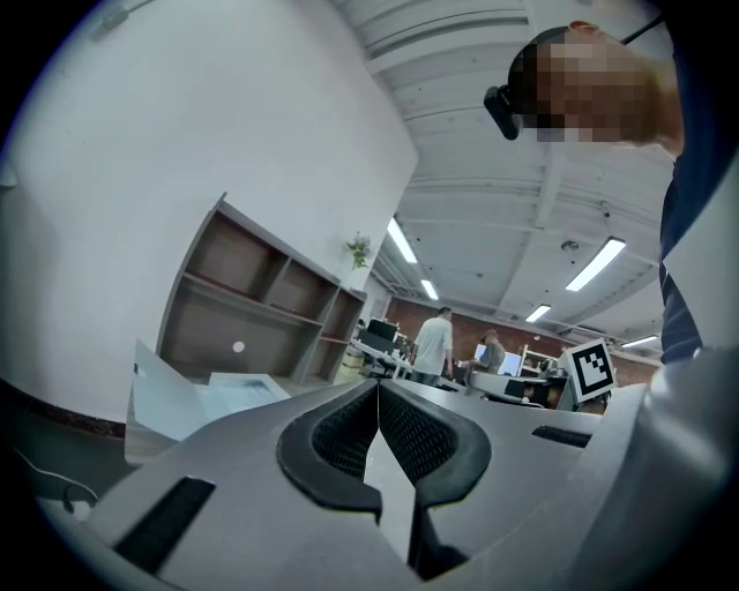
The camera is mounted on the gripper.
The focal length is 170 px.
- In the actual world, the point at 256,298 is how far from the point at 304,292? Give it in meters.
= 0.26
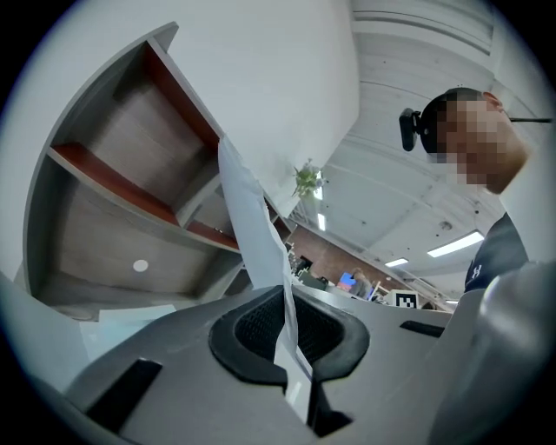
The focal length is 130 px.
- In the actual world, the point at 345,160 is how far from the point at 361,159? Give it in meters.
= 0.31
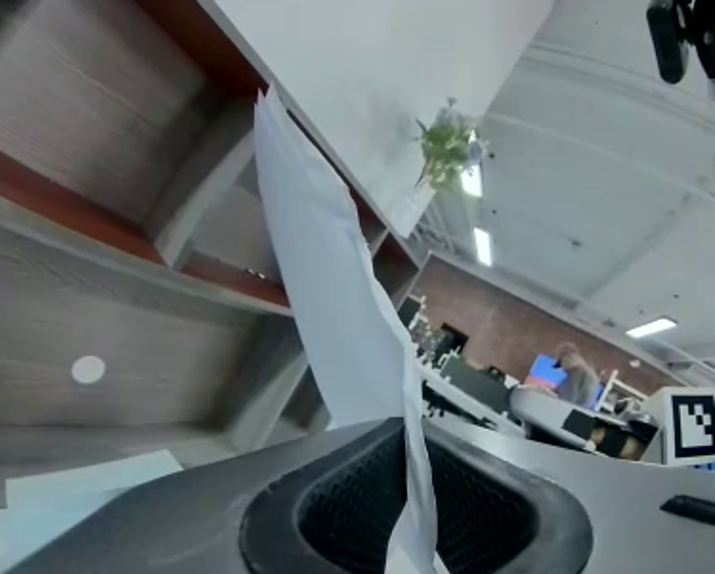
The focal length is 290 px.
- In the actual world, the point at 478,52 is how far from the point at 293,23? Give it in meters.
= 0.69
